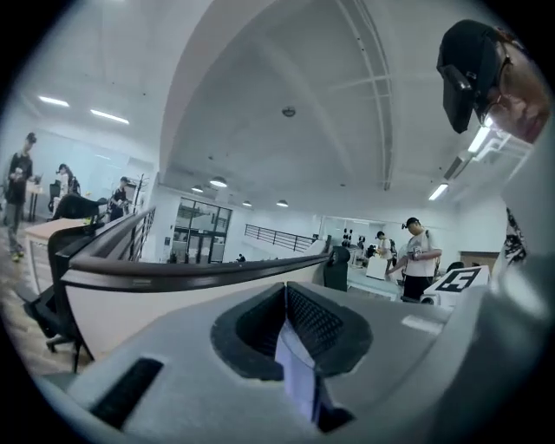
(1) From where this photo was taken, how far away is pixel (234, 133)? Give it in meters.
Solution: 3.0 m.
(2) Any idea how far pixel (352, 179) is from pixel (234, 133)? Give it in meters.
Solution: 4.2 m.
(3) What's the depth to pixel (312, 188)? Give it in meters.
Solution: 5.7 m.
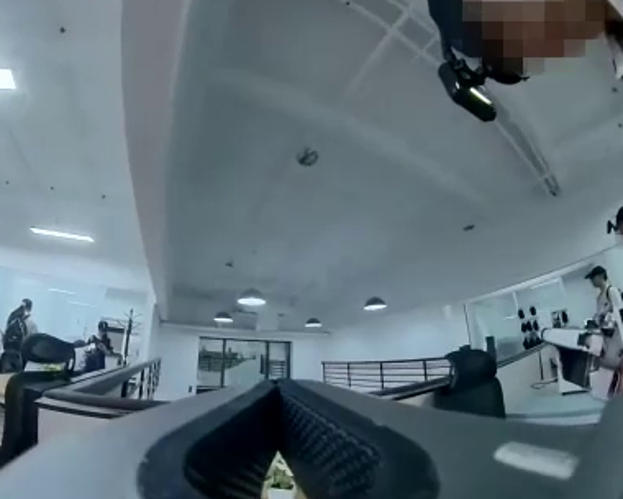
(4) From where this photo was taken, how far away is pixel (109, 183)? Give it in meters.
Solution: 3.0 m.
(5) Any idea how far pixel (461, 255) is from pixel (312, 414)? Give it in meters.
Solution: 6.1 m.
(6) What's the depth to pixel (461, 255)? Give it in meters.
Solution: 5.2 m.
